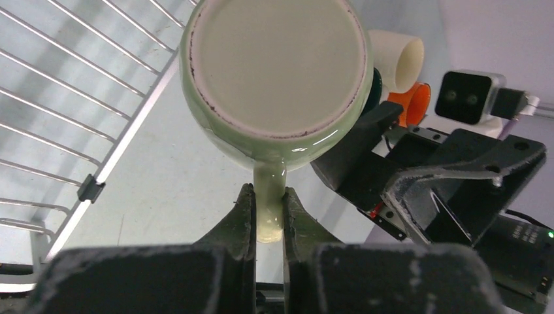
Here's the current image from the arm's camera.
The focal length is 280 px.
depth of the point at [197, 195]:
383 millimetres
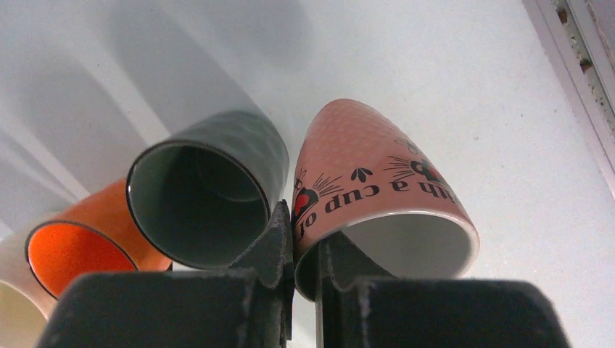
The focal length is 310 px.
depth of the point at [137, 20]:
228 millimetres
